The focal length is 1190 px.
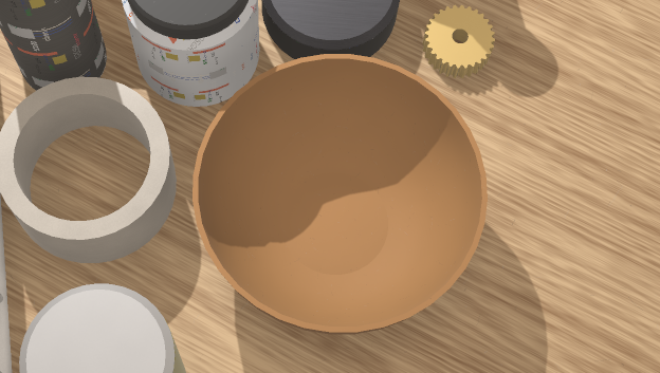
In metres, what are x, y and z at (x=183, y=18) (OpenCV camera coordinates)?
(-0.078, -0.089, 0.631)

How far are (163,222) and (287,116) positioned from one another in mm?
96

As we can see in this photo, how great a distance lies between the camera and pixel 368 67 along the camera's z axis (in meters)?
0.67

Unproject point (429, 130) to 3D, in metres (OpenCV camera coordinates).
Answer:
(0.058, -0.032, 0.686)

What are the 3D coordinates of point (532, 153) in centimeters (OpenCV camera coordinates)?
(12.4, -2.0, 72.7)

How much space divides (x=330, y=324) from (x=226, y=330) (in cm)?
6.9

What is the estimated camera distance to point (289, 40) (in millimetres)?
717

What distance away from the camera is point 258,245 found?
0.69m

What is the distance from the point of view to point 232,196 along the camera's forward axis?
0.68 meters

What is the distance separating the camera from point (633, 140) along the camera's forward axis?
733 mm

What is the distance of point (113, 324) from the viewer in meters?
0.57

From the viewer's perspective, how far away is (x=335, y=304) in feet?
2.21

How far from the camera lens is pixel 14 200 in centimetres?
65.2

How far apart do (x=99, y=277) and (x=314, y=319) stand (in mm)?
132

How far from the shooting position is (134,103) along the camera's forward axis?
67.4 centimetres
